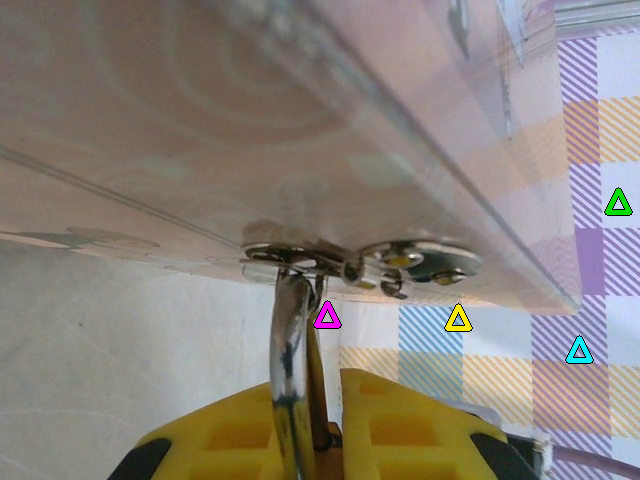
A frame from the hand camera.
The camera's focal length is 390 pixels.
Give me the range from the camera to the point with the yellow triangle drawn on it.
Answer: 555 mm.
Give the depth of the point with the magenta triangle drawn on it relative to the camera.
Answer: 470 mm.
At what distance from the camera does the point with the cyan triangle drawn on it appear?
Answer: 510 mm.
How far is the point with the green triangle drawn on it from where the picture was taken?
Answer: 514 mm.
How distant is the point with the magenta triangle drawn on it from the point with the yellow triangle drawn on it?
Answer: 208 mm.
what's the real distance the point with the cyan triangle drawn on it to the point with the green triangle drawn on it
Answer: 202 mm.
